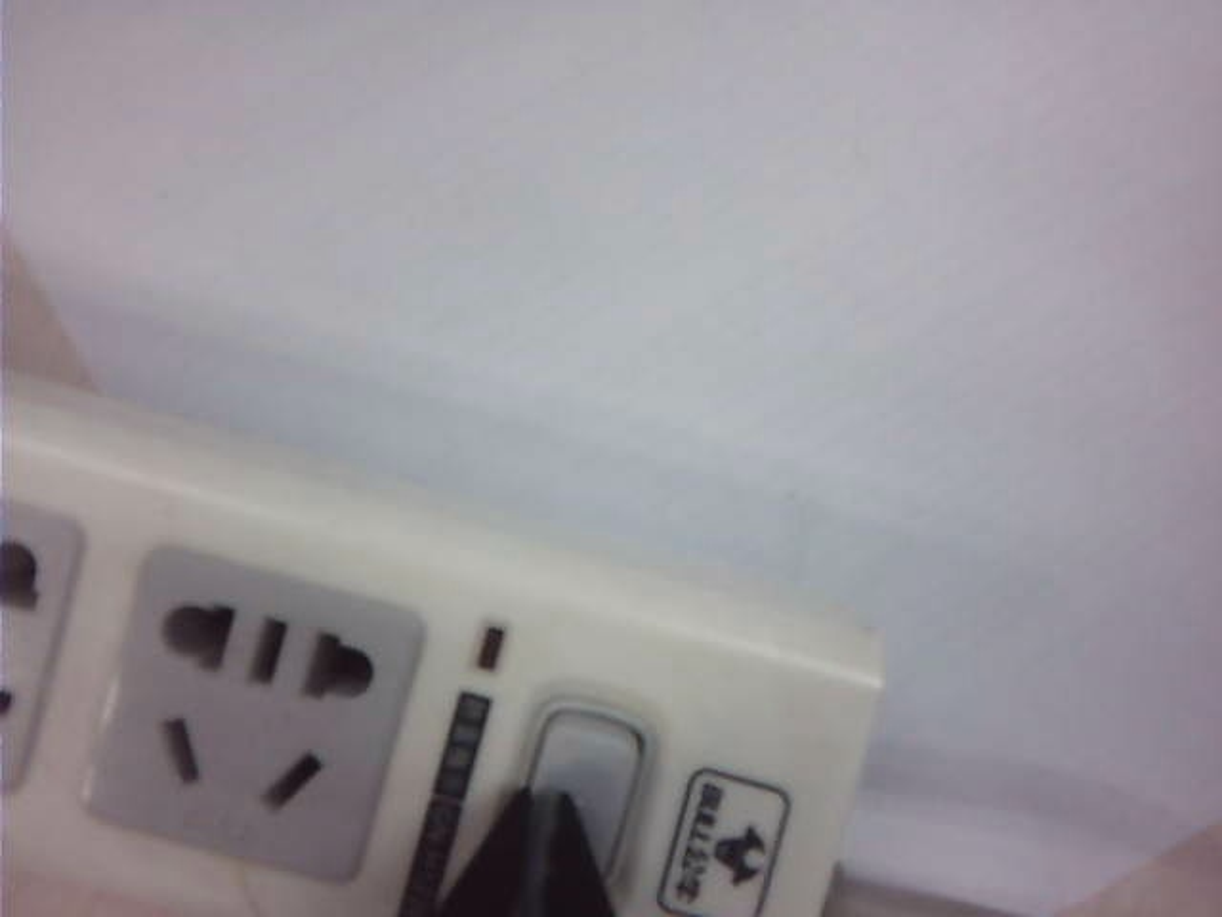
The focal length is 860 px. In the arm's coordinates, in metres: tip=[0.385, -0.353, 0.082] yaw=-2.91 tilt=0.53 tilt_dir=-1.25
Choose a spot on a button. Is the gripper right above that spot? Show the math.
Button: at (581, 768)
Spot straight below the gripper: (552, 782)
Offset right in the picture ≈ 0.003 m
Offset up in the picture ≈ 0.001 m
Picture right, in the arm's axes = (cos(yaw), sin(yaw)) = (cos(-2.91), sin(-2.91)) = (-0.973, -0.230)
Picture up, in the arm's axes = (-sin(yaw), cos(yaw)) = (0.230, -0.973)
Move = offset right × picture right + offset up × picture up = 0.003 × (-0.973, -0.230) + 0.001 × (0.230, -0.973) = (-0.003, -0.002) m
Target = tip + move = (0.385, -0.353) + (-0.003, -0.002) = (0.382, -0.355) m
Distance to move = √((-0.003)² + (-0.002)²) = 0.004 m
Lined up (within 0.02 m)? 0.004 < 0.02, so yes
